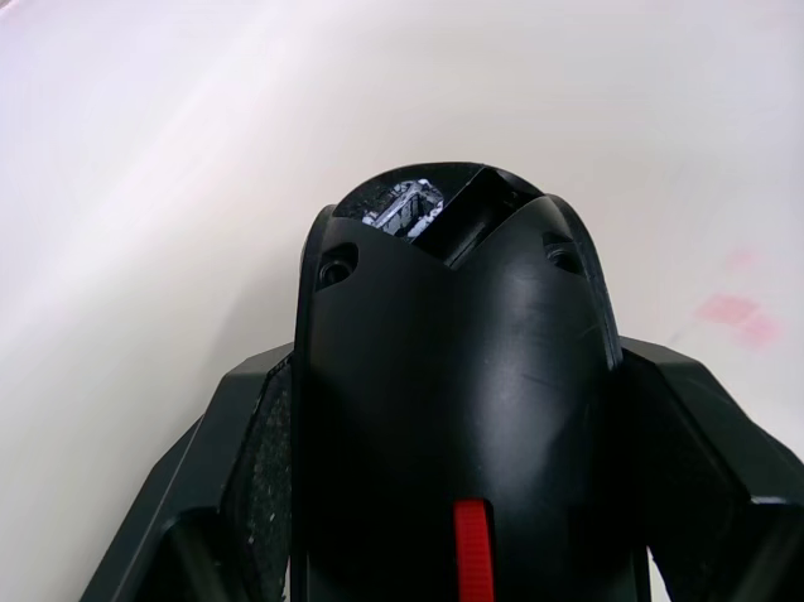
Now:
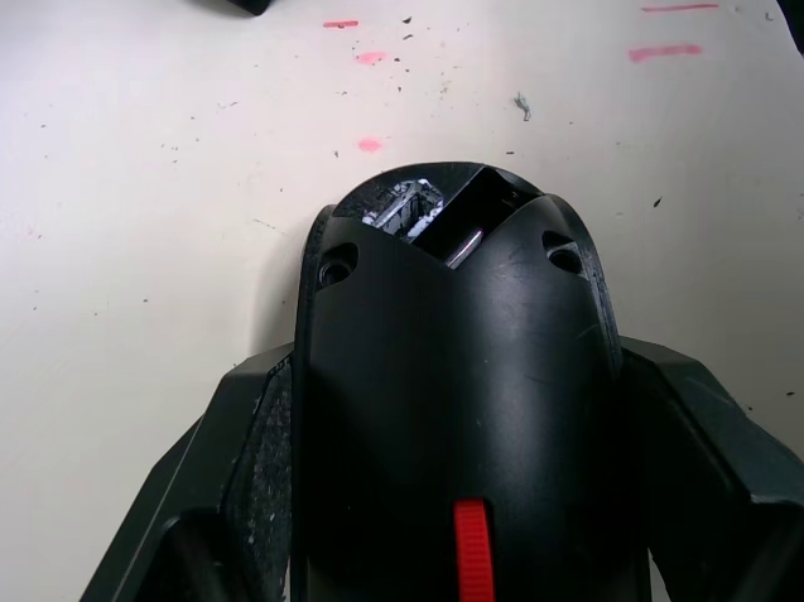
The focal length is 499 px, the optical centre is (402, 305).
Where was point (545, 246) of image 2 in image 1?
on the gripper
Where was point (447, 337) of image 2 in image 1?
moved
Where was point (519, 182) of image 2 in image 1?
on the gripper
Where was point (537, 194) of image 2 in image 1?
on the gripper
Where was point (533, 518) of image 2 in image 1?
on the gripper
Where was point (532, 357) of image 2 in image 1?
moved
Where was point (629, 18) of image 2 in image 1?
out of view
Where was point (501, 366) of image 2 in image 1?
moved
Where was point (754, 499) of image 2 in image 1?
on the gripper
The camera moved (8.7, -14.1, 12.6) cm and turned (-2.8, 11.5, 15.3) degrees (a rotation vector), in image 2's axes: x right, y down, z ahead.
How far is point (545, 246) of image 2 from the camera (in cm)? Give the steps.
Match in image 1: it moves with the camera, so can't triangulate
Depth by eye: about 9.5 cm
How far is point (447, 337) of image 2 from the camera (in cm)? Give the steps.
Match in image 1: it moved, so can't triangulate
Depth by eye: about 8.5 cm
